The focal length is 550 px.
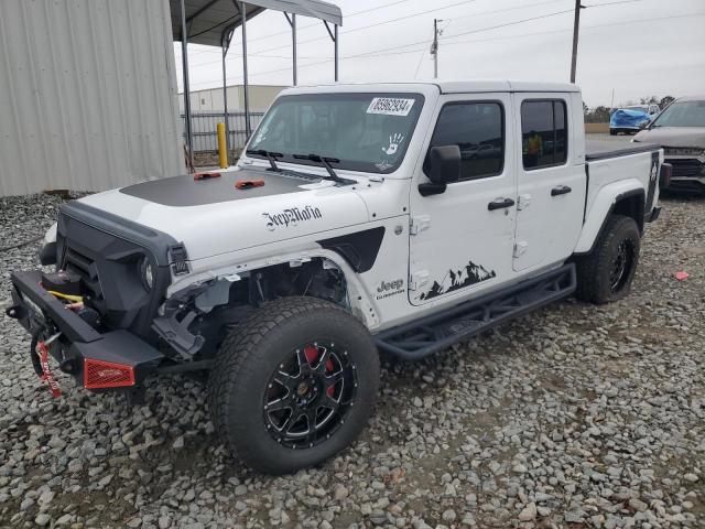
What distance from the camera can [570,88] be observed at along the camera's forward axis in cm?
439

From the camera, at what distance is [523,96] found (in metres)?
3.91

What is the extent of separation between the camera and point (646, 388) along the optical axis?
372 centimetres

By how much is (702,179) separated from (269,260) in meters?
9.74

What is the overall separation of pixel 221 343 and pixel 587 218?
10.6 ft

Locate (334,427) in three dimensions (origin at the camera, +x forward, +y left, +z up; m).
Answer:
(2.92, 0.10, -0.85)

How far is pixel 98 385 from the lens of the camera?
236 centimetres

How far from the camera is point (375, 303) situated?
10.4ft

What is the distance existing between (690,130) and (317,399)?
394 inches

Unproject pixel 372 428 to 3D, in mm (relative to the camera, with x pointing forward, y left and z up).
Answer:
(3256, -120, -960)

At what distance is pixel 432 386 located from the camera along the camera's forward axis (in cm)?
373

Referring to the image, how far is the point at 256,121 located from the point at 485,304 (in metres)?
18.1

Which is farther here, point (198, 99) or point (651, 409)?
point (198, 99)

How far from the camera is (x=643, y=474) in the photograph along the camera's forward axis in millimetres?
2857

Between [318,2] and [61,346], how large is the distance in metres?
10.5

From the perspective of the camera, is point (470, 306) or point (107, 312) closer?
point (107, 312)

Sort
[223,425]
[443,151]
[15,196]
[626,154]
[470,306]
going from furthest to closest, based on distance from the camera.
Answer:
1. [15,196]
2. [626,154]
3. [470,306]
4. [443,151]
5. [223,425]

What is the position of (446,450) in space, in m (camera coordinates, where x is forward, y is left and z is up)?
(3.08, -0.52, -1.03)

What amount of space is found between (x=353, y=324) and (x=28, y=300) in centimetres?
171

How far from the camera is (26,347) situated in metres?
4.20

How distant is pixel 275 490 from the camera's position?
2721 mm

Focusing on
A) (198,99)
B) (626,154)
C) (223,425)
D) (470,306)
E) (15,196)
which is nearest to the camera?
(223,425)

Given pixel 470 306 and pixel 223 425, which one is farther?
pixel 470 306
